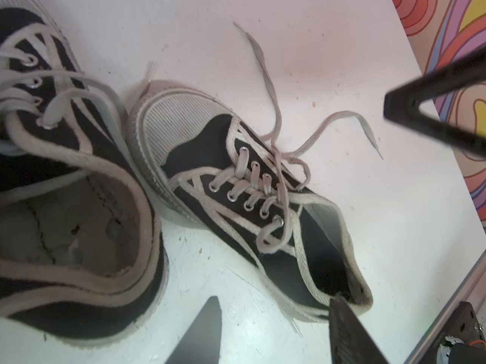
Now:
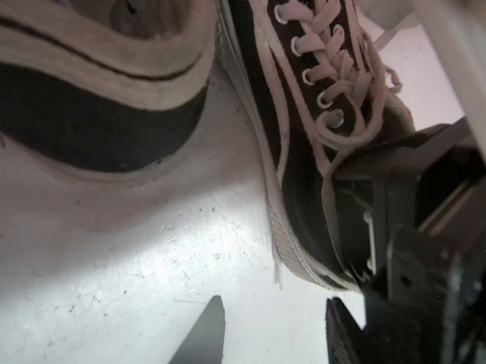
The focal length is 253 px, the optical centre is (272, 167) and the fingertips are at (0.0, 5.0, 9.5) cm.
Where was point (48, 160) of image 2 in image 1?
[69, 339]
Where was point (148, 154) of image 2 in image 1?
[127, 321]
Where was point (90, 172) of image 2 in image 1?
[93, 340]
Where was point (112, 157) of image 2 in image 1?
[105, 330]
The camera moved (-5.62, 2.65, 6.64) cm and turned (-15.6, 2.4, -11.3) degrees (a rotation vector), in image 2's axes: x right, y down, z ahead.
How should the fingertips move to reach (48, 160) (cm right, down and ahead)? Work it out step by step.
In image 1: (69, 339)
Lens distortion: small, but non-square pixels can throw off triangulation
Estimated depth ≈ 7.7 cm
Right of the camera = (x - centre x) * depth / focal length = (48 - 272) * 7.7 / 253 = -6.8 cm
Down from the camera = (y - centre y) * depth / focal length = (160 - 167) * 7.7 / 253 = -0.2 cm
From the fingertips = (right, down, depth) - fingertips = (-6.8, -0.2, 7.7) - (0.0, 5.0, 9.5) = (-6.8, -5.2, -1.8) cm
Between the fingers? no
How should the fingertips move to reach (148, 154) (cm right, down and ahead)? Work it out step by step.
In image 1: (127, 321)
Lens distortion: small, but non-square pixels can throw off triangulation
Estimated depth ≈ 8.4 cm
Right of the camera = (x - centre x) * depth / focal length = (148 - 272) * 8.4 / 253 = -4.1 cm
Down from the camera = (y - centre y) * depth / focal length = (154 - 167) * 8.4 / 253 = -0.4 cm
From the fingertips = (right, down, depth) - fingertips = (-4.1, -0.4, 8.4) - (0.0, 5.0, 9.5) = (-4.1, -5.4, -1.1) cm
Between the fingers? no
